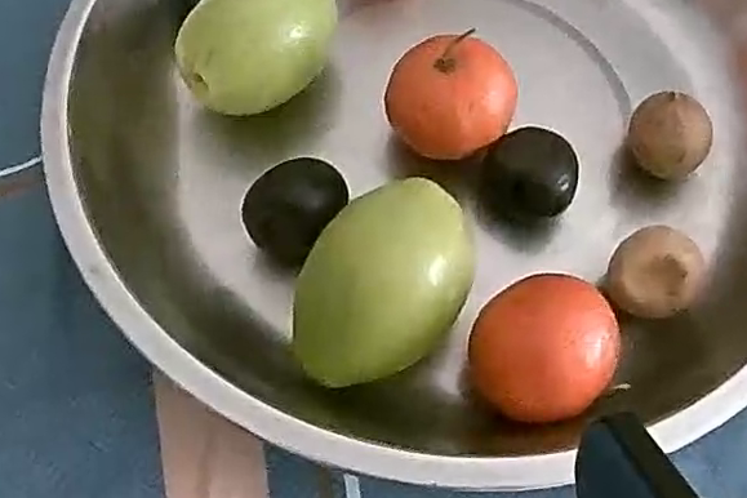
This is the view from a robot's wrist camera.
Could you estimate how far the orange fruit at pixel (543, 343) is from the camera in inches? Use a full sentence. The estimated depth of the orange fruit at pixel (543, 343) from the camera is 6.4 inches.
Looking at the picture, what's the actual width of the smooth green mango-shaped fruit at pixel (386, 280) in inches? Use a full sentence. The span of the smooth green mango-shaped fruit at pixel (386, 280) from edge to edge is 2.0 inches.
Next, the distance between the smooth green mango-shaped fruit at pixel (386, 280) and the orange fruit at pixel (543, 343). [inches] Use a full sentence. In the real scene, the smooth green mango-shaped fruit at pixel (386, 280) and the orange fruit at pixel (543, 343) are separated by 1.5 inches, point to point.
